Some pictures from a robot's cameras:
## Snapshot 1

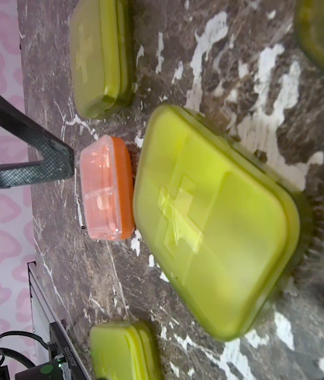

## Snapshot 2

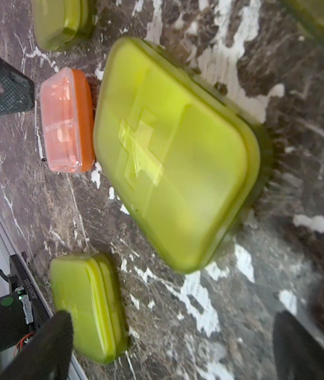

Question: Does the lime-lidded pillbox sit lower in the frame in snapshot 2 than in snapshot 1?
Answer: no

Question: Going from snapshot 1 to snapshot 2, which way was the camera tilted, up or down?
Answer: down

